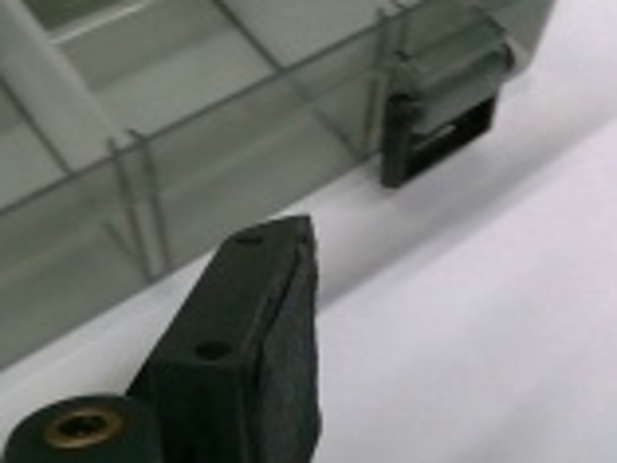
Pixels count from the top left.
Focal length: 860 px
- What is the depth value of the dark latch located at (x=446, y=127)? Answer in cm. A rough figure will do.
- 17 cm
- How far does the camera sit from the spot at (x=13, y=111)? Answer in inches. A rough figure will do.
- 7 in
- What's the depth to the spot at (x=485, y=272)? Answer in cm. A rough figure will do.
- 17 cm
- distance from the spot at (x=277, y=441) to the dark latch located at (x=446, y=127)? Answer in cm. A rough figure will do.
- 10 cm
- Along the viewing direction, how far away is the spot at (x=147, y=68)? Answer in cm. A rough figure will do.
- 19 cm
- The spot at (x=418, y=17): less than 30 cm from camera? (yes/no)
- yes
